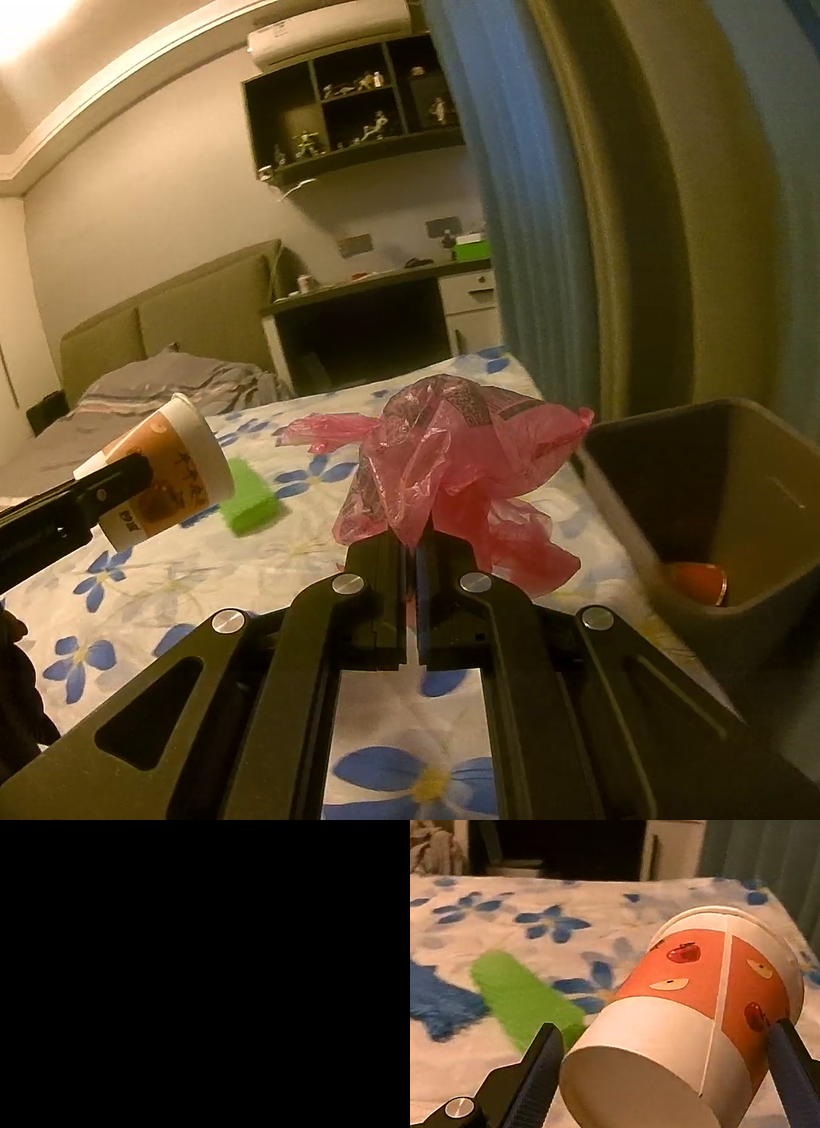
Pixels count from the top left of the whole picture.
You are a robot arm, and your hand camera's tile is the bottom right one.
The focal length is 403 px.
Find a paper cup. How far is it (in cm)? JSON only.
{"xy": [691, 1038], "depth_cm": 10.0}
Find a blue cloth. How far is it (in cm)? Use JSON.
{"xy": [413, 995], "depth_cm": 32.9}
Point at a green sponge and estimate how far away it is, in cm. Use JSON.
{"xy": [526, 997], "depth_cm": 32.7}
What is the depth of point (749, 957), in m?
0.127
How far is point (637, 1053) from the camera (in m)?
0.095
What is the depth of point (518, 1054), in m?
0.298
